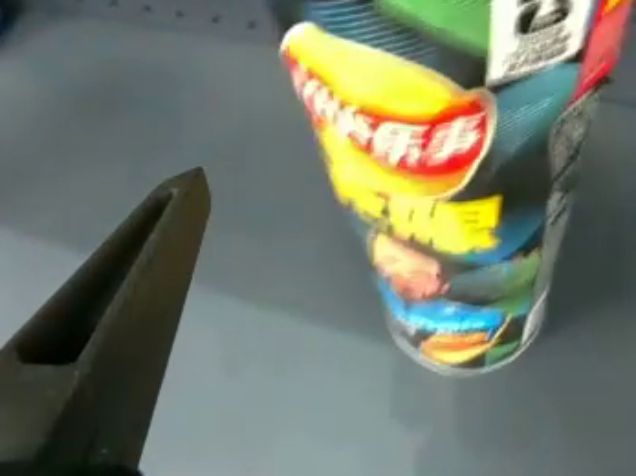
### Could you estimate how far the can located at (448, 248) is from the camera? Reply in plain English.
Its depth is about 14.7 cm.

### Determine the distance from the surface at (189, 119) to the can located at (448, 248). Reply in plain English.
Estimated: 23.9 cm.

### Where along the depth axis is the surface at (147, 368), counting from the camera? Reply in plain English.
10.0 cm or so.

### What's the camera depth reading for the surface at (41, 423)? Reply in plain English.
Somewhere near 7.4 cm.

